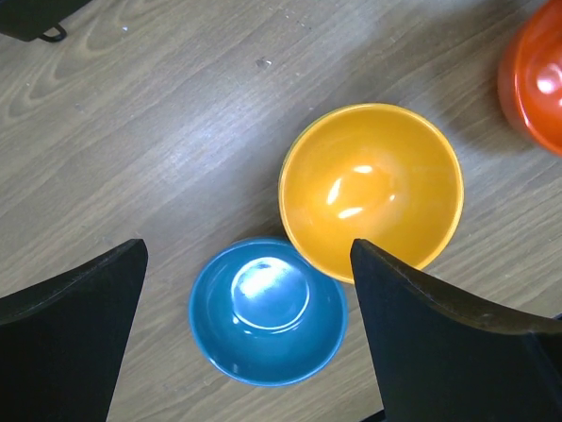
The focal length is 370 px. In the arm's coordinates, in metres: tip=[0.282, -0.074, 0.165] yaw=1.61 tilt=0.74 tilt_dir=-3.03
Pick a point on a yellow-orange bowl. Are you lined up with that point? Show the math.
Yellow-orange bowl: at (371, 172)
Going straight down, the gripper lands at: (267, 198)
Gap right in the image: about 0.076 m
Gap up in the image: about 0.023 m
Image right, in the arm's axes = (cos(yaw), sin(yaw)) = (cos(1.61), sin(1.61)) = (-0.039, 0.999)
Image up, in the arm's axes = (-sin(yaw), cos(yaw)) = (-0.999, -0.039)
Move = gap right * image right + gap up * image up = 0.076 * (-0.039, 0.999) + 0.023 * (-0.999, -0.039) = (-0.026, 0.075) m
Goal = tip + move = (0.282, -0.074) + (-0.026, 0.075) = (0.256, 0.001) m
Distance to move = sqrt((-0.026)^2 + 0.075^2) = 0.079 m
Lined up (within 0.02 m)? 0.079 >= 0.02, so no
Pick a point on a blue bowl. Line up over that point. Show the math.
Blue bowl: at (270, 317)
Going straight down, the gripper lands at: (267, 198)
Gap right in the image: about 0.003 m
Gap up in the image: about -0.101 m
Image right, in the arm's axes = (cos(yaw), sin(yaw)) = (cos(1.61), sin(1.61)) = (-0.039, 0.999)
Image up, in the arm's axes = (-sin(yaw), cos(yaw)) = (-0.999, -0.039)
Move = gap right * image right + gap up * image up = 0.003 * (-0.039, 0.999) + (-0.101) * (-0.999, -0.039) = (0.101, 0.007) m
Goal = tip + move = (0.282, -0.074) + (0.101, 0.007) = (0.383, -0.067) m
Distance to move = sqrt(0.101^2 + 0.007^2) = 0.101 m
Lined up already (within 0.02 m)? 0.101 >= 0.02, so no
